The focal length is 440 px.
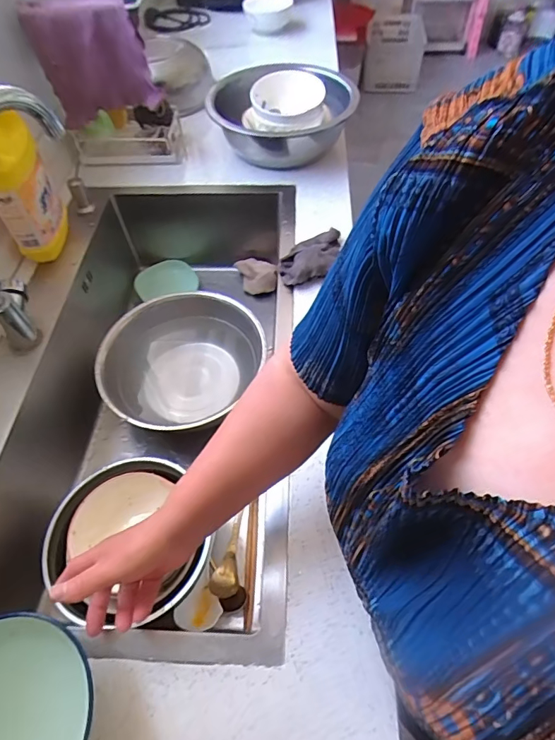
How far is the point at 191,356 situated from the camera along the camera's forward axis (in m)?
0.867

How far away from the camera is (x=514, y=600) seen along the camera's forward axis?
0.655 ft

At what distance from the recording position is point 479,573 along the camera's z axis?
0.719ft

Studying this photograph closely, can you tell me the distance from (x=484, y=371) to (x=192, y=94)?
1171 millimetres

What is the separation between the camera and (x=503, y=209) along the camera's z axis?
200mm

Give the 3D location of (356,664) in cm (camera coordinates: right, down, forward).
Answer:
(7.7, 28.5, 42.8)

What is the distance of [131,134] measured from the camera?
0.949 m

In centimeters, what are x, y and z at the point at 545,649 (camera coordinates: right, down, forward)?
(11.6, 12.1, 19.1)

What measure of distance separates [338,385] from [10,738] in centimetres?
41.4

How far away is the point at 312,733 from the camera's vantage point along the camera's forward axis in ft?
1.315

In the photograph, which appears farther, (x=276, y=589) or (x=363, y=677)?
(x=276, y=589)

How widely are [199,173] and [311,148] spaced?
0.240 metres

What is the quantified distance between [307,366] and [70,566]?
0.309 meters

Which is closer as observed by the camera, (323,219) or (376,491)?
(376,491)

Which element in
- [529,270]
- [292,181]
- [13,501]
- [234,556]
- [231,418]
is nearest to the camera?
[529,270]

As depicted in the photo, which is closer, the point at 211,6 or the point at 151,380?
the point at 151,380

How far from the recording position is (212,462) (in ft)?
1.327

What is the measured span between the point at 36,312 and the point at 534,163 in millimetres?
723

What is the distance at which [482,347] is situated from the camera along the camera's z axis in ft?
0.673

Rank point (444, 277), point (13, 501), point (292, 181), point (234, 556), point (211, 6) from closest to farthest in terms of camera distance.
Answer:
point (444, 277)
point (234, 556)
point (13, 501)
point (292, 181)
point (211, 6)

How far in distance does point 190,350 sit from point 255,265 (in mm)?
257

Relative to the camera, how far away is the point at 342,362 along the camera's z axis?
334 mm

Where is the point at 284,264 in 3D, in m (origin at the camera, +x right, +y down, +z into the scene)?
(0.011, -0.178, 0.744)
